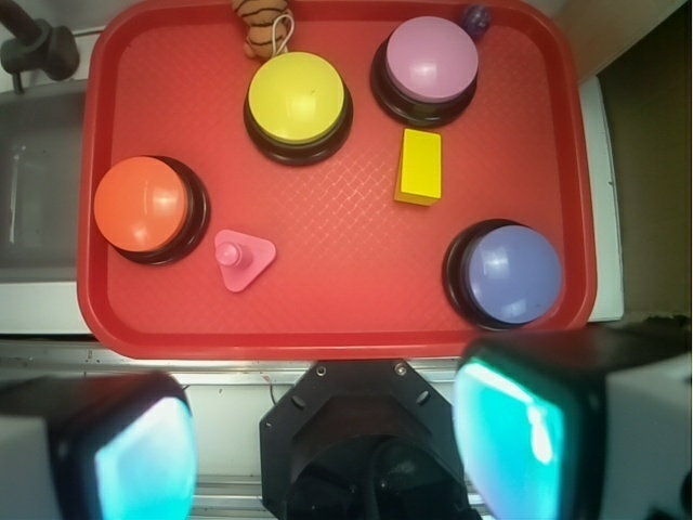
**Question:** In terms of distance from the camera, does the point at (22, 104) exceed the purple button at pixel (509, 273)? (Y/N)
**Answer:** Y

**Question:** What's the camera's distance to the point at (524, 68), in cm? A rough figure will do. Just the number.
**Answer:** 30

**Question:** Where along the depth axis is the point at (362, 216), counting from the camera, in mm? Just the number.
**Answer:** 290

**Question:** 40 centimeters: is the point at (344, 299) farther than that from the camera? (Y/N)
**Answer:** N

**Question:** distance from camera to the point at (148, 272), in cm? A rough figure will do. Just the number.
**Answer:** 28

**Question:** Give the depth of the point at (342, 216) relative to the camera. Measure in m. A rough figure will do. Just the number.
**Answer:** 0.29

